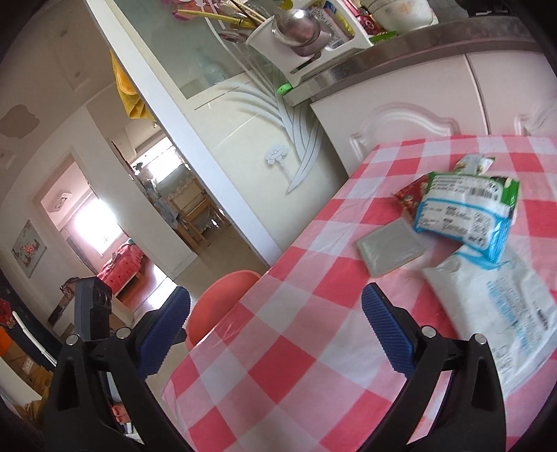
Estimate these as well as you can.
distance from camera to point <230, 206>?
About 46.8 cm.
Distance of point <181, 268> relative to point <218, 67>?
About 224.5 cm, straight-line.
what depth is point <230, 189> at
Point <230, 189> sits about 46.5 cm away.
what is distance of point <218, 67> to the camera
Approximately 43.9 cm.
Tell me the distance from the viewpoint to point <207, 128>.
I'd say 45.1 cm.
